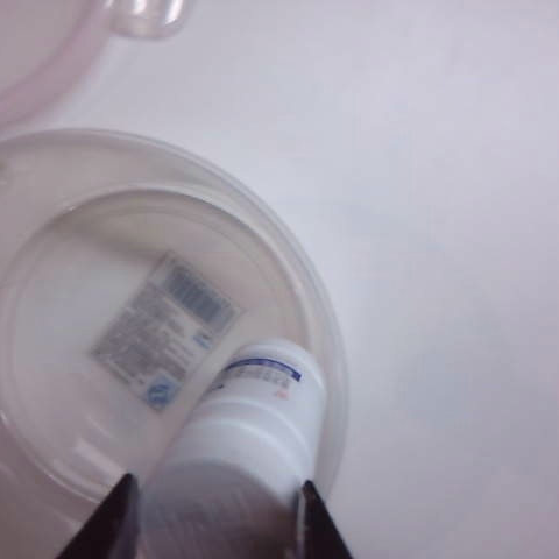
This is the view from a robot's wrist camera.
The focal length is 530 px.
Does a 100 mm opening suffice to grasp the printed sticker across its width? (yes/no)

Yes

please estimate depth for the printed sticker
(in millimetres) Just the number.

231

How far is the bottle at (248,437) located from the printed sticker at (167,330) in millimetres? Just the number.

130

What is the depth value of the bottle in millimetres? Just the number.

108

